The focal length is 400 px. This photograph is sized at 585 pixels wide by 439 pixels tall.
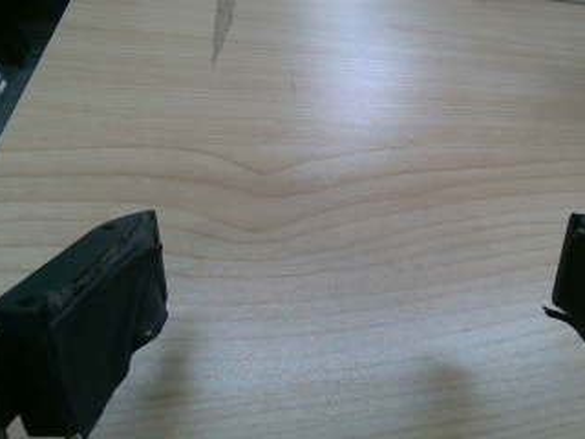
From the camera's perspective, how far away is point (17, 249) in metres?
0.142

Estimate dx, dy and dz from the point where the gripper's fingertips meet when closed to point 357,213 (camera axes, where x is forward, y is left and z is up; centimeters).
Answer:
(5.3, -1.0, 1.0)

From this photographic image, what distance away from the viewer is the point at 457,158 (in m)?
0.192

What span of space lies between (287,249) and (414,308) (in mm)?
52

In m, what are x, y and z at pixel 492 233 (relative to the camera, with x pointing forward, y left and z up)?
(0.166, -0.087, -0.006)

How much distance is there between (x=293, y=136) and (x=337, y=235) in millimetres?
58

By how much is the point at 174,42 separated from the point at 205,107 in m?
0.056

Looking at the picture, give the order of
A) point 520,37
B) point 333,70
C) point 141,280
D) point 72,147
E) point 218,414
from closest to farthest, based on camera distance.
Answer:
point 141,280 < point 218,414 < point 72,147 < point 333,70 < point 520,37

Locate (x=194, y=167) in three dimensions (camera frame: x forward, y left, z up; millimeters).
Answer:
(173, 41, 22)

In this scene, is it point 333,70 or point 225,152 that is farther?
point 333,70

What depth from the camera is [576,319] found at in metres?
0.085

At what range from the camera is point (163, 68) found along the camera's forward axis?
209 mm

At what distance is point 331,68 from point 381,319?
0.491 ft

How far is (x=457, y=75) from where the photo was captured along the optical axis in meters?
0.235

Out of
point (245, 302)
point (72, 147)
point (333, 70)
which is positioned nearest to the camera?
point (245, 302)

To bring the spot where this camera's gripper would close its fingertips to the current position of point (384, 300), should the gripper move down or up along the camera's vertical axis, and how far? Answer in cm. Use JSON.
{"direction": "down", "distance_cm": 2.2}

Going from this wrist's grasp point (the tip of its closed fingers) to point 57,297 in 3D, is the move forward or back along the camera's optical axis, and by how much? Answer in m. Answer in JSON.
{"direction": "back", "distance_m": 0.052}

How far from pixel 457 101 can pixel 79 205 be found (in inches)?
7.74

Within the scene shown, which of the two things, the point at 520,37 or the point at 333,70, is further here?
the point at 520,37

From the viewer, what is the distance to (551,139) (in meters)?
0.208

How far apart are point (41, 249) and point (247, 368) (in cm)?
8.4

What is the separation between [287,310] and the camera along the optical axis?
13.8 centimetres

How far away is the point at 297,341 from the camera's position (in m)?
0.131

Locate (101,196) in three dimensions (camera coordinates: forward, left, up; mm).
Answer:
(159, 74, 9)

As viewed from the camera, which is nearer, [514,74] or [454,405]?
[454,405]

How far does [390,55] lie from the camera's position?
0.240 metres

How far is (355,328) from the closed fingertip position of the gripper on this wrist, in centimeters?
3.8
